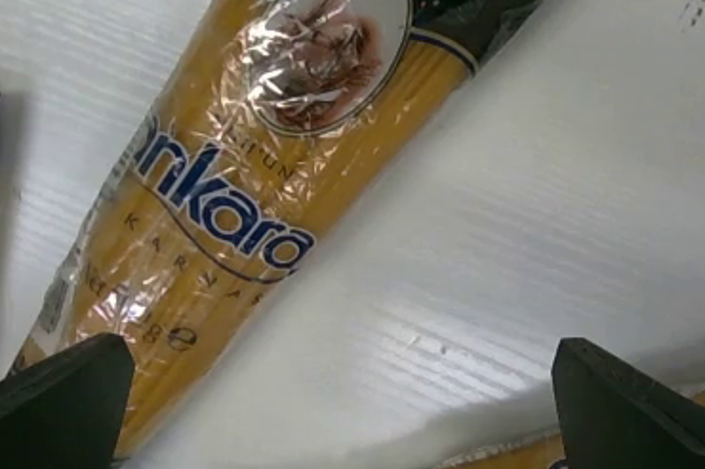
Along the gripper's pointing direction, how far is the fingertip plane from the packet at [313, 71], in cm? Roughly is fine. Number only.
9
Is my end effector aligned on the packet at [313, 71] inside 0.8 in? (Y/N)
Y
